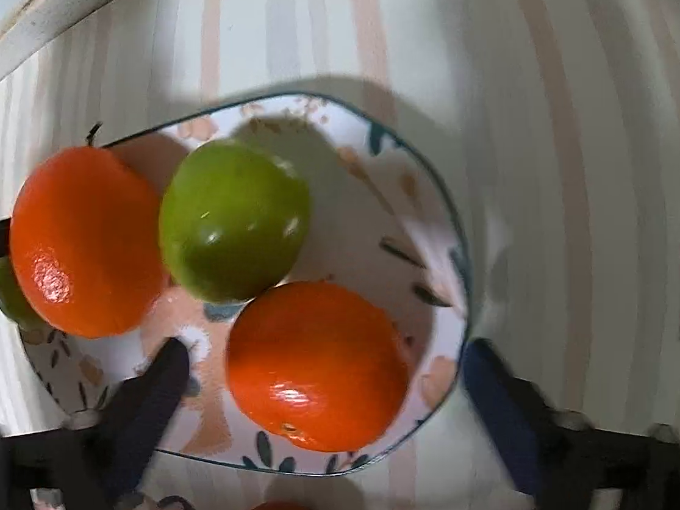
[request] Does the right half of the photo contain less or more of the apple than the left half?
[reply] less
[request] Would the apple mostly fit inside a crop of the image's right half?
[reply] no
